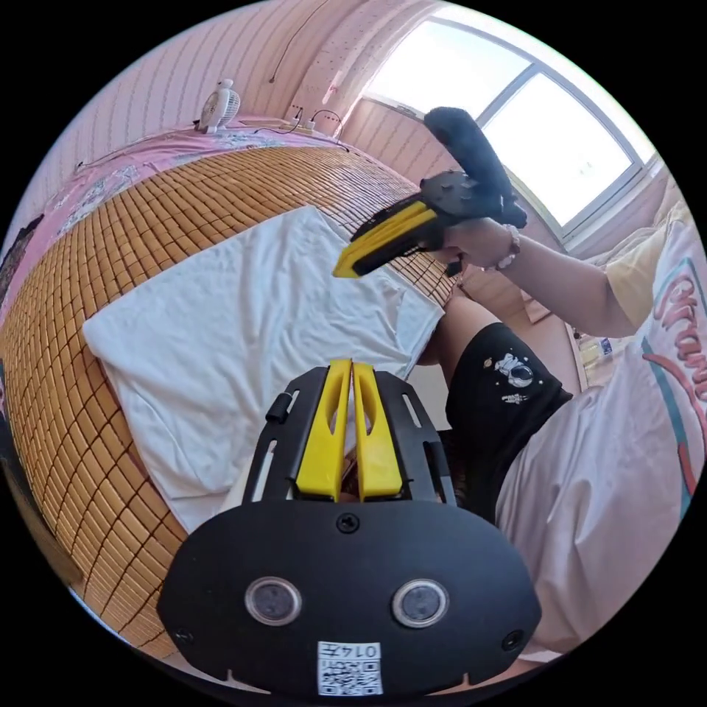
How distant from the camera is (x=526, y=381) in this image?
27.6 centimetres

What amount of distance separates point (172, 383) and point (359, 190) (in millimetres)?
694

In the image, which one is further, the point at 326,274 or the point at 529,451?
the point at 326,274

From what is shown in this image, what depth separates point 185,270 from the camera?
0.716 ft

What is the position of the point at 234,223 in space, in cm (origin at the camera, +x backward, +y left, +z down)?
(-29.4, 22.7, -25.4)

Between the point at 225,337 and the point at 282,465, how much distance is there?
0.209 metres

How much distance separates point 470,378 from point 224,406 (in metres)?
0.387

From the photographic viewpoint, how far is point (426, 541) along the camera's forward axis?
0.040 m

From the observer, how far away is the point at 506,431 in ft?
0.849

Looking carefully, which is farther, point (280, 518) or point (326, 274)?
point (326, 274)

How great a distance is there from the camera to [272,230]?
30.6cm

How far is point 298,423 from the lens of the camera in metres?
0.079

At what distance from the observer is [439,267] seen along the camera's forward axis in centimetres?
48.8

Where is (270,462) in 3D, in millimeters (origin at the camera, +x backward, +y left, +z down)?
(-65, 31, 36)

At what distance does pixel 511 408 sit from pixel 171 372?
0.463 meters

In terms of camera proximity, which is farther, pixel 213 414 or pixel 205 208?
pixel 205 208

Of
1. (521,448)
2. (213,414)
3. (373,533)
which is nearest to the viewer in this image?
(373,533)

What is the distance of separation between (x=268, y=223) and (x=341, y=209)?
20.5 centimetres

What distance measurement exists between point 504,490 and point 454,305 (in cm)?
39.5

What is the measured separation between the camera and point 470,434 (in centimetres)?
31.6

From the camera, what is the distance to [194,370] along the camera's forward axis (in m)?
0.188

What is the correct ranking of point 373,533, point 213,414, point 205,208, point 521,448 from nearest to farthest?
point 373,533 < point 213,414 < point 521,448 < point 205,208

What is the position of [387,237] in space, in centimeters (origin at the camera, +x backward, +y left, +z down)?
(-13.7, -2.2, -9.2)
